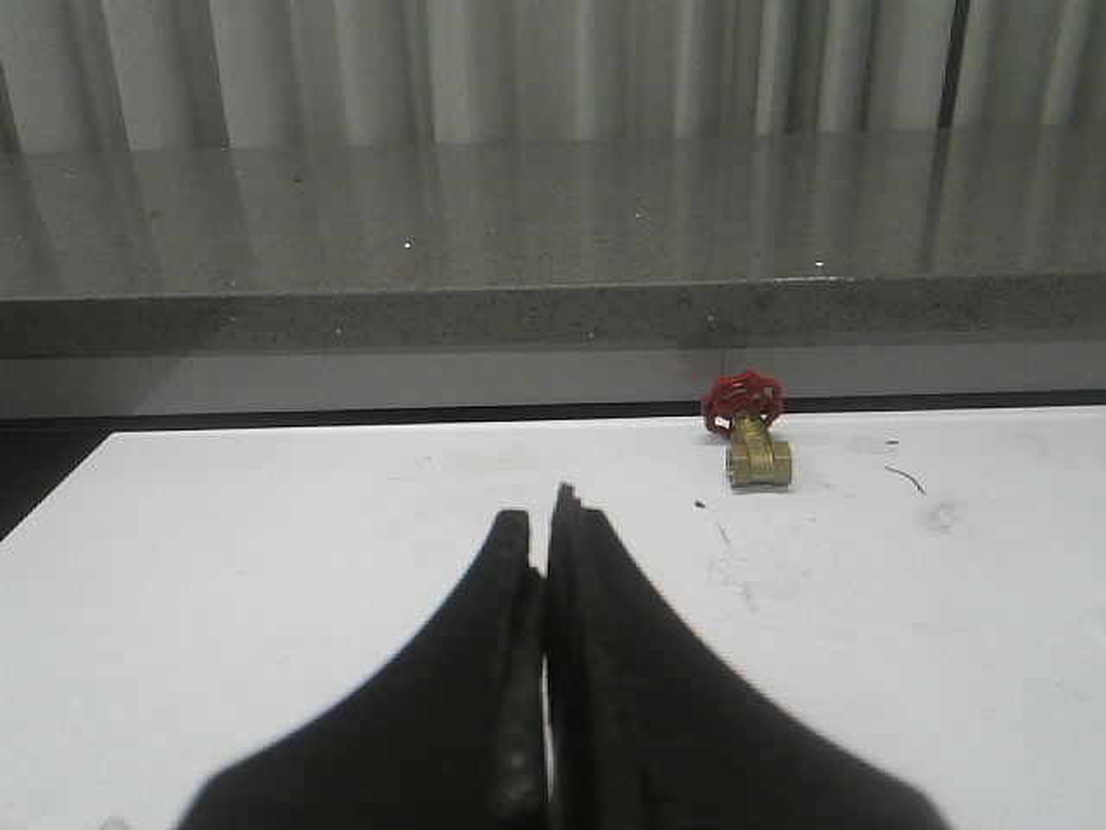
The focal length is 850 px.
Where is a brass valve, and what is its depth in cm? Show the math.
Position in the image: (757, 459)
Edges: (731, 447), (788, 447)
Apparent span = 788 − 731 = 57 px
Physical span ≈ 3.2 cm
Depth = focal length × physical span / apparent span = 850 × 3.2 / 57 = 47.7 cm
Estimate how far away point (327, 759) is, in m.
0.062
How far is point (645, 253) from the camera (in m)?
0.603
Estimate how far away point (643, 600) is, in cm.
9.2
